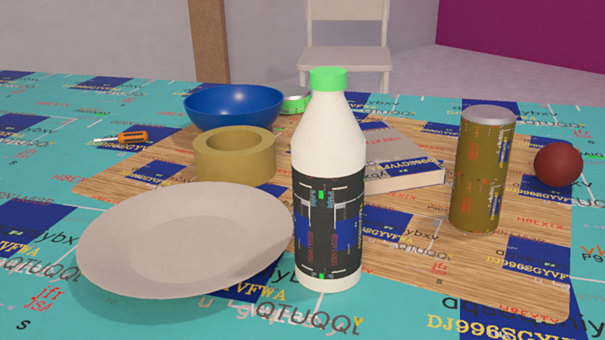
(1) distance camera the can at <481, 168>
Round it. Tell me briefly.
Solution: Its depth is about 50 centimeters.
(2) quick q: the plate at <184, 240> under 37 centimeters from the cam? Yes or no?
Solution: no
(3) Which is nearest the camera out of the surface at <329, 60> and the screwdriver at <127, 137>? Tell me briefly.
Solution: The screwdriver at <127, 137> is closer.
(4) Which sits closer to the camera, the surface at <164, 211> or the surface at <380, 73>, in this frame? Tell me briefly.
Solution: Going with the surface at <164, 211>.
(5) Can you tell if the surface at <470, 159> is more than 100 centimeters away from the camera? Yes or no?
Solution: no
(6) What's the distance to the surface at <337, 270> from the camera position? Round it. Tell me briefly.
Solution: Depth: 45 centimeters.
